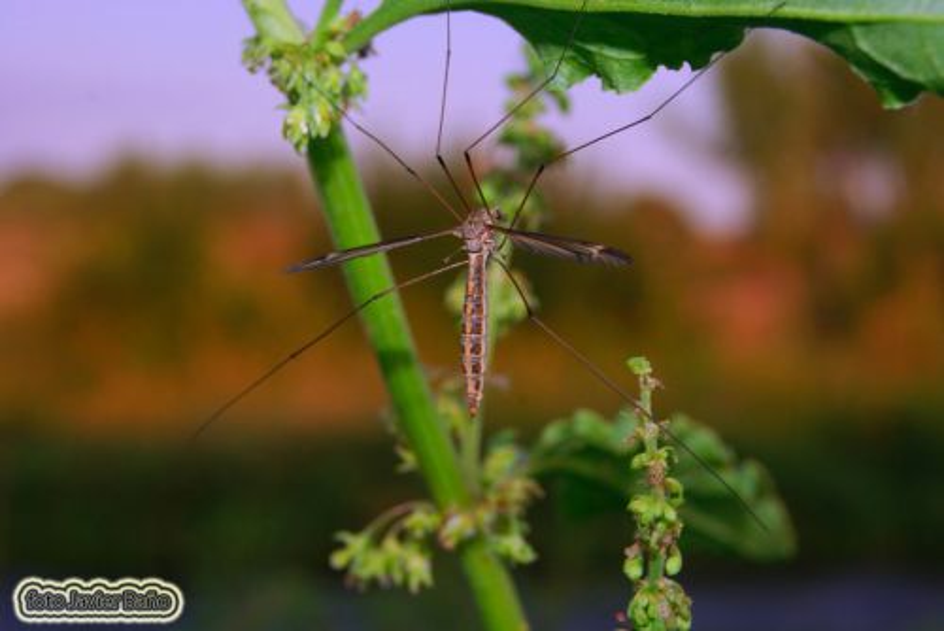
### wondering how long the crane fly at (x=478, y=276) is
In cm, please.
3.9

